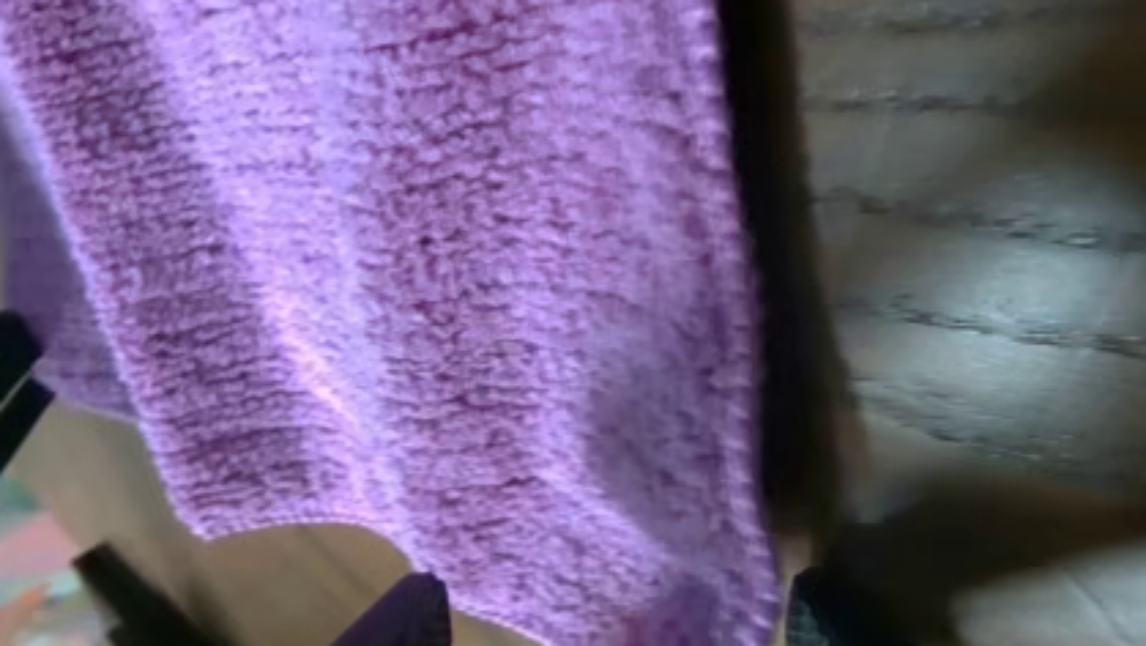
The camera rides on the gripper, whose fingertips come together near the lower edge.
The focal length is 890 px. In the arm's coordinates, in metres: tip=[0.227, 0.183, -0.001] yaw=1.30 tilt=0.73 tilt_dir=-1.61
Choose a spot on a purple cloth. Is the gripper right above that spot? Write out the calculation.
Purple cloth: pixel (332, 42)
Spot straight below the gripper: (610, 636)
Gap right in the picture ≈ -0.045 m
Gap up in the picture ≈ 0.053 m
Picture right, in the arm's axes = (cos(yaw), sin(yaw)) = (cos(1.30), sin(1.30)) = (0.267, 0.964)
Picture up, in the arm's axes = (-sin(yaw), cos(yaw)) = (-0.964, 0.267)
Move = gap right × picture right + gap up × picture up = -0.045 × (0.267, 0.964) + 0.053 × (-0.964, 0.267) = (-0.063, -0.029) m
New position = tip + move = (0.227, 0.183) + (-0.063, -0.029) = (0.164, 0.154) m
Distance to move = √((-0.063)² + (-0.029)²) = 0.069 m
Lined up (within 0.02 m)? 0.069 ≥ 0.02, so no
